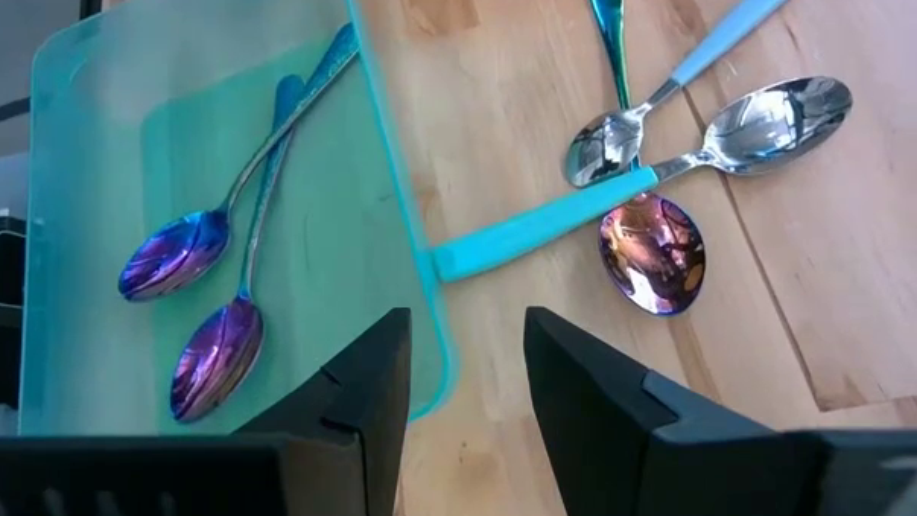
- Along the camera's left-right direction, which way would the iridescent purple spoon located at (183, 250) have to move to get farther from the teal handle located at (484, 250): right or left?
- left
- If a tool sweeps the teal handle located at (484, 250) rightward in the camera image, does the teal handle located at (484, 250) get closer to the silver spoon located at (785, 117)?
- yes
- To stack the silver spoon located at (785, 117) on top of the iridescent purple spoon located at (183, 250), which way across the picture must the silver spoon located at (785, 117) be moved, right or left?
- left
